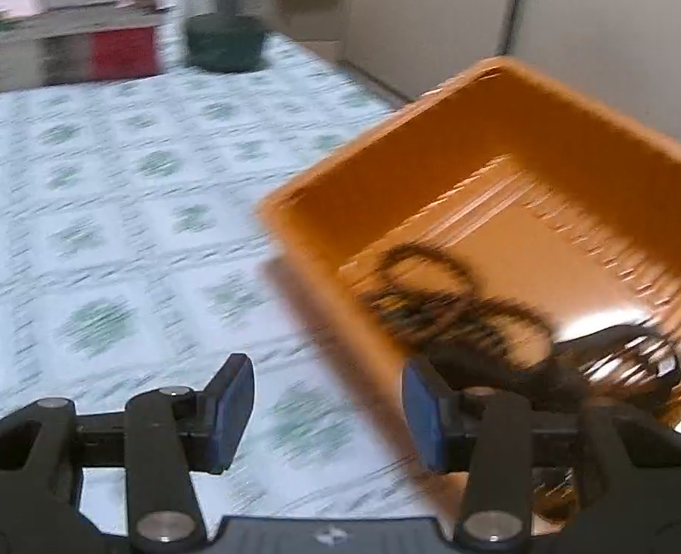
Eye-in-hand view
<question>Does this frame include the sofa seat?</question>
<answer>nope</answer>
